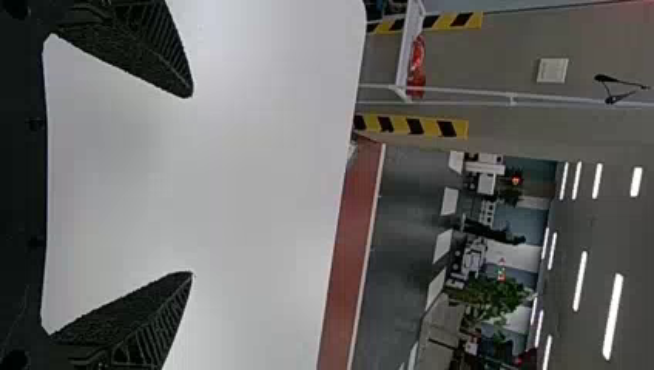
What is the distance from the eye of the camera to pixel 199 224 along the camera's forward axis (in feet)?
1.038

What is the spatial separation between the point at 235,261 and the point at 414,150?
3.940m

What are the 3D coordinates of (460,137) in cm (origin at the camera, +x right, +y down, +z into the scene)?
(78.9, -27.1, 197.4)

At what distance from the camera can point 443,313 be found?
778.4cm

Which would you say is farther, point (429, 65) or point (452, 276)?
point (452, 276)

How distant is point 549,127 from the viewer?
1.684m

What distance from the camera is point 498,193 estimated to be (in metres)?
11.727

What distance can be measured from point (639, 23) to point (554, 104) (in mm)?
480

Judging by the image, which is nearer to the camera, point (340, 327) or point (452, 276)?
point (340, 327)

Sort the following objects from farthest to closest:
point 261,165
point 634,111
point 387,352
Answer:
point 387,352
point 634,111
point 261,165

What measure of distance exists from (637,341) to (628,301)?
1.974 ft

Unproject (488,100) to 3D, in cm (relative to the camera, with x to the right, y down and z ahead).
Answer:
(87.4, -44.9, 180.5)

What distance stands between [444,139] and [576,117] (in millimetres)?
670

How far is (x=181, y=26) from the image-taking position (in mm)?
268

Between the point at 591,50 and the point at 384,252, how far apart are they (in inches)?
100.53

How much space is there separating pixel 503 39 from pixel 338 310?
231.2 centimetres

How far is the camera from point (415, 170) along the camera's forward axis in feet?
14.188

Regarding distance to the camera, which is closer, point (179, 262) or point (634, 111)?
point (179, 262)

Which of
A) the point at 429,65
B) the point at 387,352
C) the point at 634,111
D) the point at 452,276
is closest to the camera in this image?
the point at 634,111

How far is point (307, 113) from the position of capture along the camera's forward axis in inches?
17.41

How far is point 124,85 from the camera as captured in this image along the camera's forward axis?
23.7 centimetres

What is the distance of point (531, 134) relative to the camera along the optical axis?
1.731 m

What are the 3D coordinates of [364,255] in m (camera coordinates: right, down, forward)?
(0.352, 0.671, 3.135)
